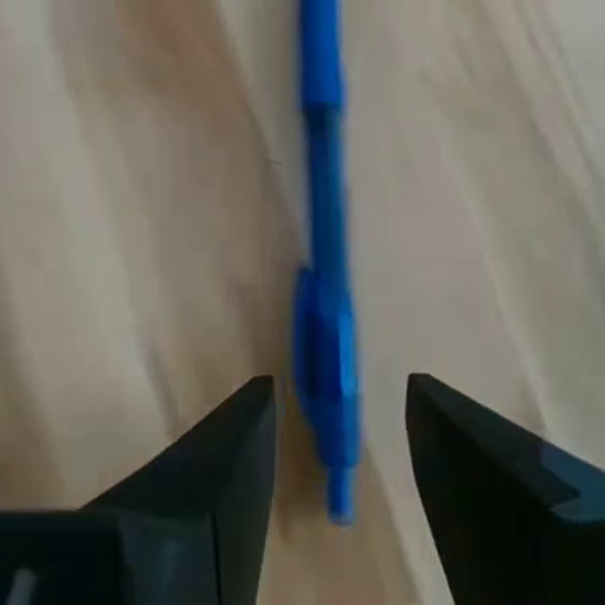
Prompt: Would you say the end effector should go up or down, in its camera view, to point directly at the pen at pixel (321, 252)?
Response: up

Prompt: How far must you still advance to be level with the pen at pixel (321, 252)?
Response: 3.2 cm

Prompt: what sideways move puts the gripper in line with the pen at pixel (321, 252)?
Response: left: 0.4 cm

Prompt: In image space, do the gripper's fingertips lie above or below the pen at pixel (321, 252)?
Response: below

